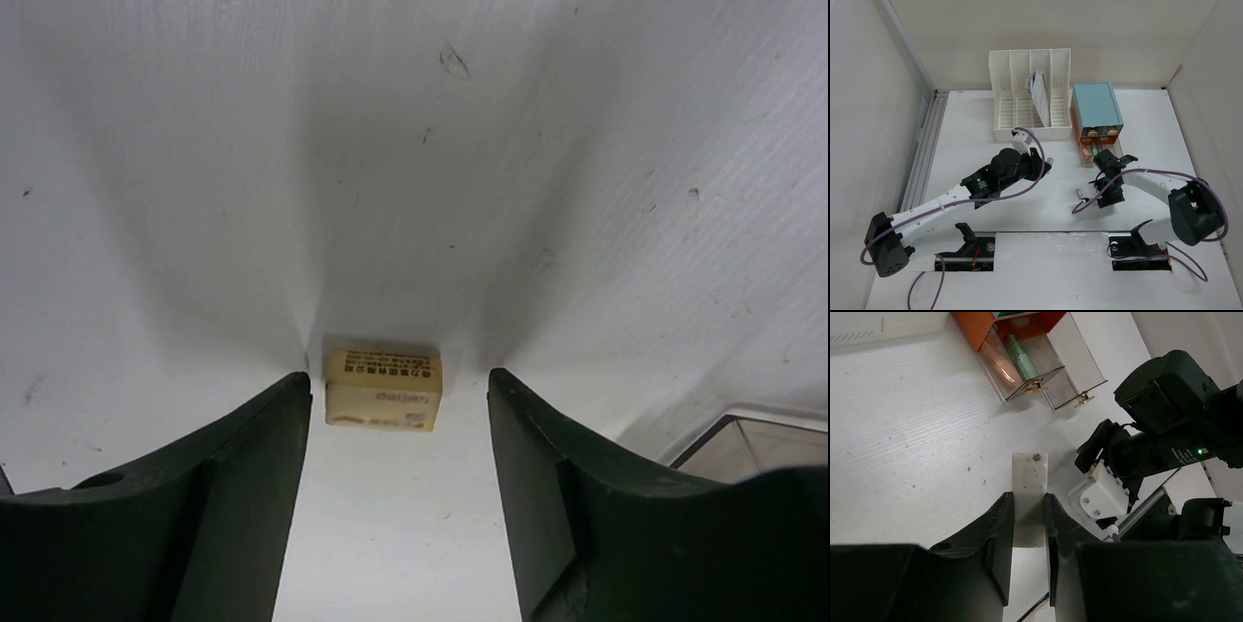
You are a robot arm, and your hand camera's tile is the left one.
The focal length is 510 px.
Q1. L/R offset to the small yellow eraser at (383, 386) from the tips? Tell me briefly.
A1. Estimate: 0.4 centimeters left.

